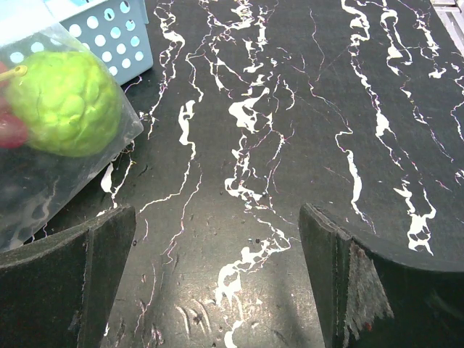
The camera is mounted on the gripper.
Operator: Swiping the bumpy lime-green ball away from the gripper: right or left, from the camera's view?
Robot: left
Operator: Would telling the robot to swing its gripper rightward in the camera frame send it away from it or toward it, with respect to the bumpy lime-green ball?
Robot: away from it
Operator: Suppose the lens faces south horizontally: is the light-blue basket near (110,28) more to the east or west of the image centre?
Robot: east
